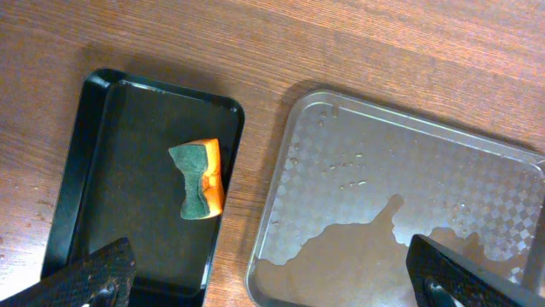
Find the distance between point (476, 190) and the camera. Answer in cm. 39.5
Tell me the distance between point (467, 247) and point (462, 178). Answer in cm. 10.1
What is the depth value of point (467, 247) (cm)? 39.7
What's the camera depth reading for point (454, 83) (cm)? 39.1
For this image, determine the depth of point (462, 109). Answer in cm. 39.3
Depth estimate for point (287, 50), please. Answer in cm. 37.1
